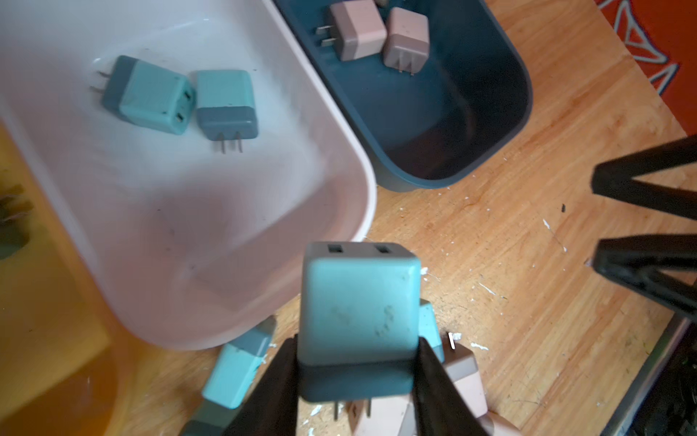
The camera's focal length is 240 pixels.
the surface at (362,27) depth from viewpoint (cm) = 22.6
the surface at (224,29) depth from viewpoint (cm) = 22.1
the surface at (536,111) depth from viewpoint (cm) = 29.6
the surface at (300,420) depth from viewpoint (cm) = 19.1
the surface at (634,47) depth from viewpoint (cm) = 39.7
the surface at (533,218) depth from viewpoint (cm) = 27.0
